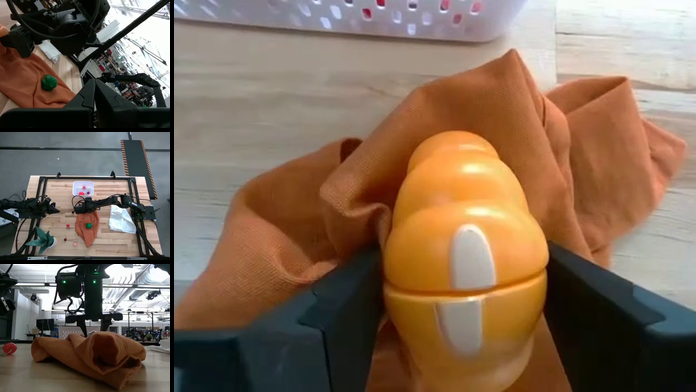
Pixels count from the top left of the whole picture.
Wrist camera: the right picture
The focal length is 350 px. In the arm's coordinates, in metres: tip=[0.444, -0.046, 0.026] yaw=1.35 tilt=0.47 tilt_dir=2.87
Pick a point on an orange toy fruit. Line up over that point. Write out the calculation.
Orange toy fruit: pixel (464, 261)
Going straight down, the gripper lands at: (465, 256)
Error right in the picture ≈ -0.004 m
Error up in the picture ≈ 0.000 m
Picture right, in the arm's axes = (cos(yaw), sin(yaw)) = (cos(1.35), sin(1.35)) = (0.219, 0.976)
Picture up, in the arm's axes = (-sin(yaw), cos(yaw)) = (-0.976, 0.219)
Move = error right × picture right + error up × picture up = -0.004 × (0.219, 0.976) + 0.000 × (-0.976, 0.219) = (-0.001, -0.004) m
New position = tip + move = (0.444, -0.046) + (-0.001, -0.004) = (0.443, -0.050) m
Distance to move = √((-0.001)² + (-0.004)²) = 0.004 m
Lined up to begin with (within 0.02 m)? 0.004 < 0.02, so yes
